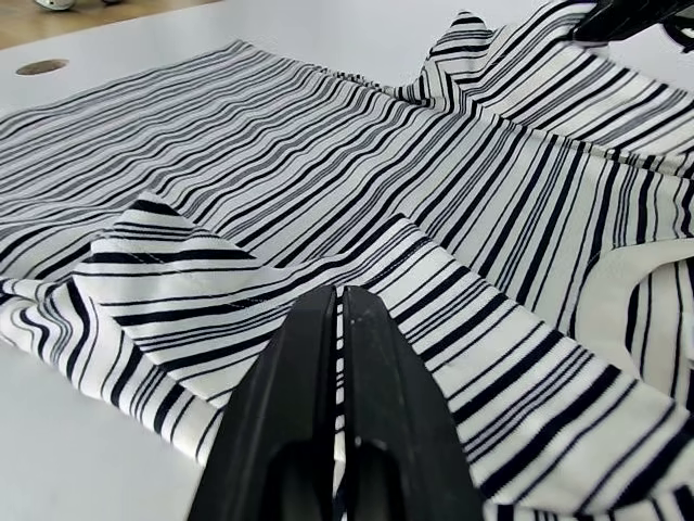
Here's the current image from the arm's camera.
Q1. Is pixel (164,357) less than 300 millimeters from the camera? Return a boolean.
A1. true

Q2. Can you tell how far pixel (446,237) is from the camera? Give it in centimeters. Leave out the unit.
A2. 16.9

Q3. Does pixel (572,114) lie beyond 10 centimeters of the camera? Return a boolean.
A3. true

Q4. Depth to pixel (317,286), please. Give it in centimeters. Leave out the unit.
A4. 14.0

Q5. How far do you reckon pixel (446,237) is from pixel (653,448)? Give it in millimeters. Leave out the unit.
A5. 113

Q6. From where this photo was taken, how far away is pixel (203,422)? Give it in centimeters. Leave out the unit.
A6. 10.0

